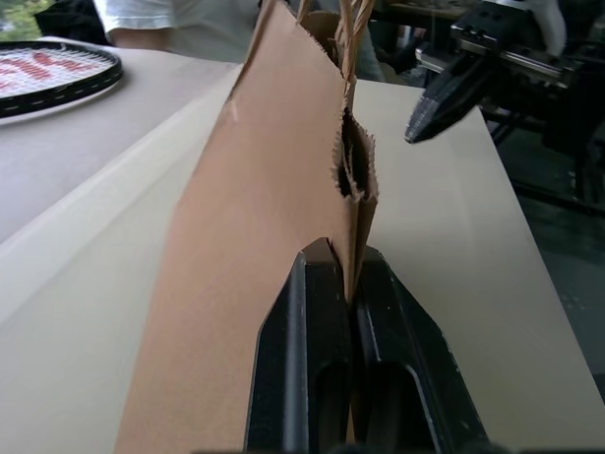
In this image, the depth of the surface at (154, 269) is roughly 9.5 in.
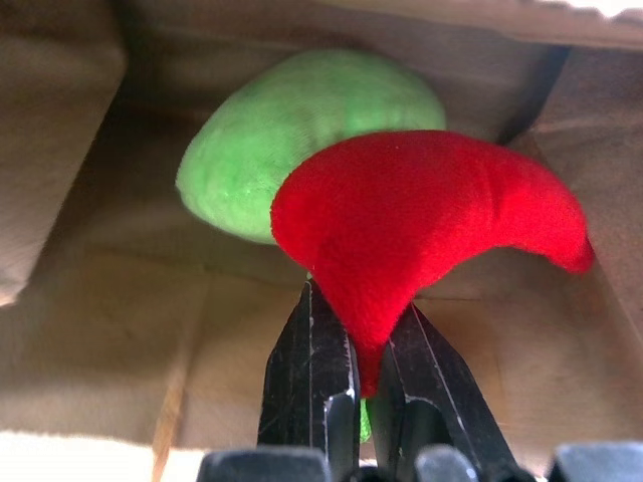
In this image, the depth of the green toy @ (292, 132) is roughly 4.9 in.
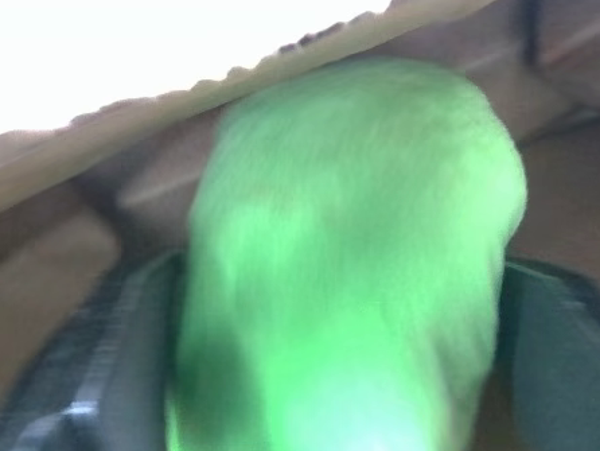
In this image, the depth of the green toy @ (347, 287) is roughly 3.0 in.
